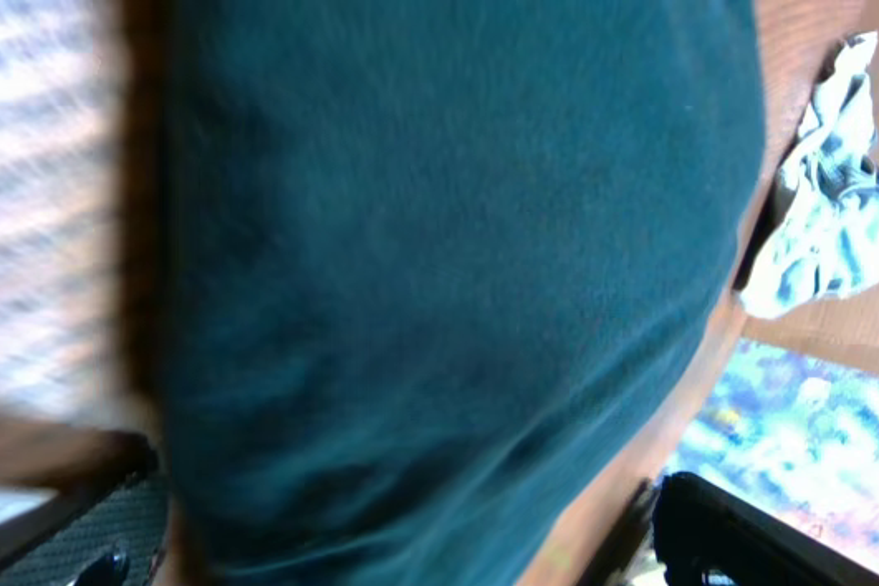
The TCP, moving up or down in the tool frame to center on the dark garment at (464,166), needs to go 55 mm up.
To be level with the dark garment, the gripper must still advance 8 mm.
